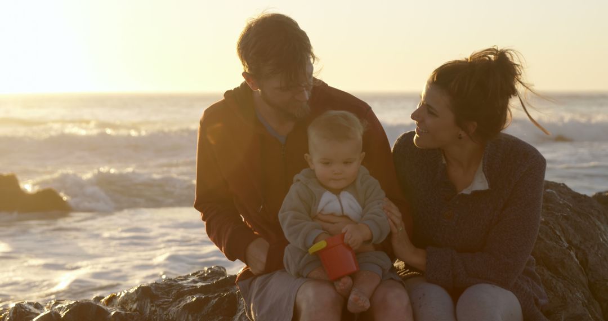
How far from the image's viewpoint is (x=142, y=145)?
23547 mm

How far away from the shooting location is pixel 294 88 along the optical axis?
133 inches

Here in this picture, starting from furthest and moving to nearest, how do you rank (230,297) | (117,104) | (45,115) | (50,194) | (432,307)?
(117,104), (45,115), (50,194), (230,297), (432,307)

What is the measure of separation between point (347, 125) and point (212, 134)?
0.78 m

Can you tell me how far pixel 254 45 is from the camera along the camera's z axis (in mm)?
3369

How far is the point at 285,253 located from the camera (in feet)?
11.0

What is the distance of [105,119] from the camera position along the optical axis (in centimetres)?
3916

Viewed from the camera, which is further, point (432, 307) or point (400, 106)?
point (400, 106)

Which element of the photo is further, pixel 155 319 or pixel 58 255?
pixel 58 255

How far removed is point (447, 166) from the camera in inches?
146

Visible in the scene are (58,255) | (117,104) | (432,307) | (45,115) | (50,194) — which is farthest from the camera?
(117,104)

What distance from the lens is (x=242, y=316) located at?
400 centimetres

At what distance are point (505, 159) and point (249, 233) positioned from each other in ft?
4.35

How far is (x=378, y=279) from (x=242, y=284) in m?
0.82

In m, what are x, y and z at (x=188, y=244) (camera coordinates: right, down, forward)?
(-1.43, 1.04, 8.84)

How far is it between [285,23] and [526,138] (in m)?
25.3

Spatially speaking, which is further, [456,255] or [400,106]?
[400,106]

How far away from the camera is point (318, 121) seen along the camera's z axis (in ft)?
11.0

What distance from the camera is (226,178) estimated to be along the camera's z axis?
12.3 ft

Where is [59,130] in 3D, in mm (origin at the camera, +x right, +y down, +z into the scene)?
(-9568, -1178, 27859)

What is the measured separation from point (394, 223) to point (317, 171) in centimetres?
46

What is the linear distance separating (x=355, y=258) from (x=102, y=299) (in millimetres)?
2650

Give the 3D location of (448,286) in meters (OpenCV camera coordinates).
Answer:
(0.70, 0.61, 3.44)
